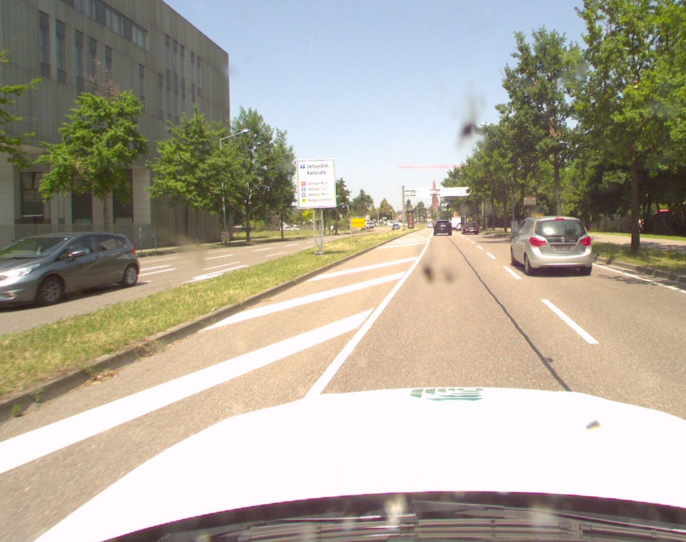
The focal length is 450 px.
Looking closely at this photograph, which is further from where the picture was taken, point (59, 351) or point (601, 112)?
point (601, 112)

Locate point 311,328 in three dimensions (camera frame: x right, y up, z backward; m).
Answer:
(-0.37, -0.79, -6.83)

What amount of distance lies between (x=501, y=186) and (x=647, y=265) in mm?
33024

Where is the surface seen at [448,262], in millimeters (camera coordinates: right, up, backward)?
(3737, 272, -15459)

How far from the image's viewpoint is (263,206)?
49.2 metres

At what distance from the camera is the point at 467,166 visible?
60.0 m

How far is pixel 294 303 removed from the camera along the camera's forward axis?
29.2ft

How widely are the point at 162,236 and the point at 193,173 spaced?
1221cm

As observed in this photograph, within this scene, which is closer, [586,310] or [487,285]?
[586,310]

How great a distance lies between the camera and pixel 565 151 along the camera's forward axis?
22.9m

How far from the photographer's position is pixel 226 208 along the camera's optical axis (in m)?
50.6

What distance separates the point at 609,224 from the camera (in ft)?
153

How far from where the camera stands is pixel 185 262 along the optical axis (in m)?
22.3

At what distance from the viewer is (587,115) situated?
50.2 ft

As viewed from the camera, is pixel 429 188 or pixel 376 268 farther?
pixel 429 188

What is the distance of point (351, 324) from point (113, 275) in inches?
327

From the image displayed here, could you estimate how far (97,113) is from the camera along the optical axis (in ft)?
91.3

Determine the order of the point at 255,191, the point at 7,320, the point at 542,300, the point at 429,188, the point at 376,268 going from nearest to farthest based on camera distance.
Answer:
the point at 542,300
the point at 7,320
the point at 376,268
the point at 255,191
the point at 429,188

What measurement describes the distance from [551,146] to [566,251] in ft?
46.4

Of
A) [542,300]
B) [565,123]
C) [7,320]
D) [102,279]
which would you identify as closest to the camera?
[542,300]

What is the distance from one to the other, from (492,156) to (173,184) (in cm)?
2364

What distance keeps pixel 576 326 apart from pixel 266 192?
4521 cm

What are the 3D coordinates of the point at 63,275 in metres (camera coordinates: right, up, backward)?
(-5.84, -0.01, -11.42)
